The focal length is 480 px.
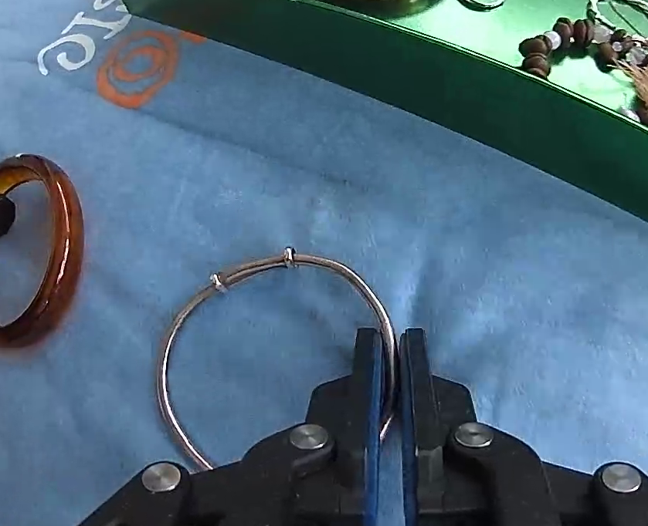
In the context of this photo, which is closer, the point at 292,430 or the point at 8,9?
the point at 292,430

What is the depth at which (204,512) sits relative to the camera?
0.070 meters

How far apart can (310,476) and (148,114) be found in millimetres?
155

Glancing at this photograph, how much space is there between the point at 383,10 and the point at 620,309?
0.149 meters

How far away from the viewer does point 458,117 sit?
14.3 centimetres

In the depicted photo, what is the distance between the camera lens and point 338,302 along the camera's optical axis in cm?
13.3

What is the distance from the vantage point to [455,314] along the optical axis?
12.5 cm

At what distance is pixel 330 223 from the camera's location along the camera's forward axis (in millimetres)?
143

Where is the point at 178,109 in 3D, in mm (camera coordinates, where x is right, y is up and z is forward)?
(-59, 59, 175)

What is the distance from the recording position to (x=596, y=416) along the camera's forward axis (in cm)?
10.6

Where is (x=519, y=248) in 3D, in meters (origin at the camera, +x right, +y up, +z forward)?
(0.056, 0.004, 0.129)

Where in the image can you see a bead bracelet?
(583, 31)

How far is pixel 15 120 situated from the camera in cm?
19.9

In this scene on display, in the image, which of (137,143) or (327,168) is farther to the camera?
(137,143)

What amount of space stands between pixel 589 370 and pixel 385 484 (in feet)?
0.202

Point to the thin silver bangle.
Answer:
(194, 317)

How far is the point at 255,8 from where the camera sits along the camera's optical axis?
15.6cm

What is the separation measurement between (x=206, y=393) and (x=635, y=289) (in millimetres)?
127

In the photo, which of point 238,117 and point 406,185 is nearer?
point 406,185
